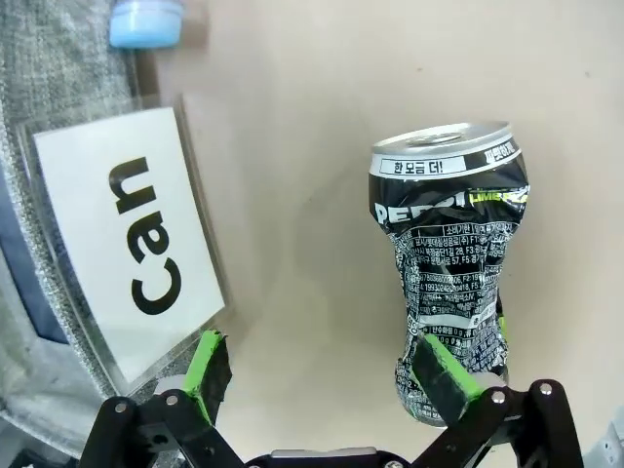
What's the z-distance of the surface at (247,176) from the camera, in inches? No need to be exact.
7
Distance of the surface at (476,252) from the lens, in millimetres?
116
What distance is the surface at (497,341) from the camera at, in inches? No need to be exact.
5
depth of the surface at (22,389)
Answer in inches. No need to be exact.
9
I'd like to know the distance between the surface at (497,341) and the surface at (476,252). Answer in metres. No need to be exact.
0.05
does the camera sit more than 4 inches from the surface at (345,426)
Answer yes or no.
Yes
